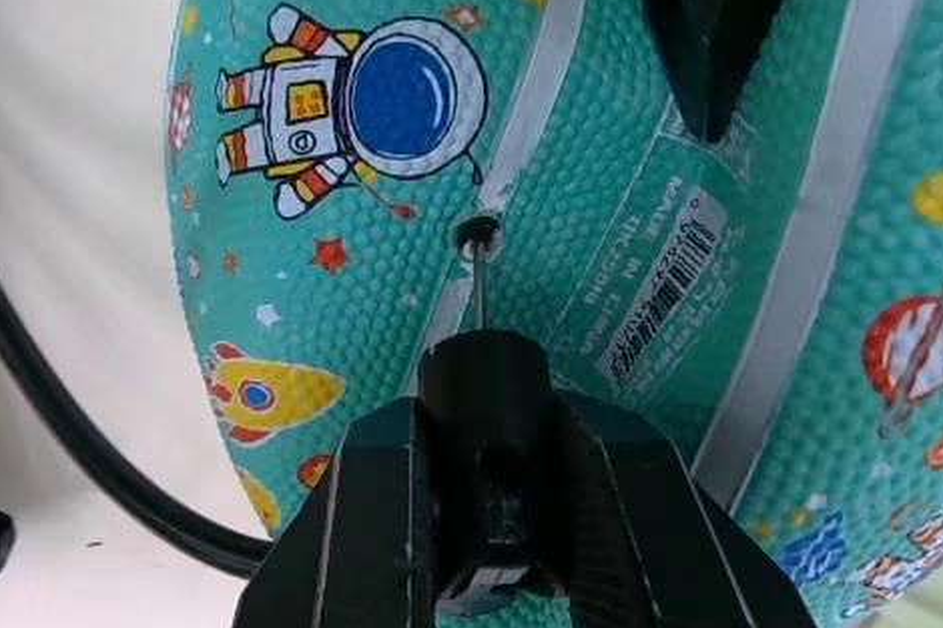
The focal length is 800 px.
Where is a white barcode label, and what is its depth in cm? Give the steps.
Pixel: (687, 253)
Opposite edges: (614, 384), (715, 199)
Apparent size = √((715 - 614)² + (384 - 199)²) = 211 px
Actual size ≈ 2.8 cm
Distance = focal length × actual size / apparent size = 800 × 2.8 / 211 = 10.6 cm
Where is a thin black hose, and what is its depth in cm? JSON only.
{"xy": [193, 534], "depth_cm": 13.5}
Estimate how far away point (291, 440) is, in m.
0.122
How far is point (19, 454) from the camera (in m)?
0.219
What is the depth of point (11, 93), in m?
0.180
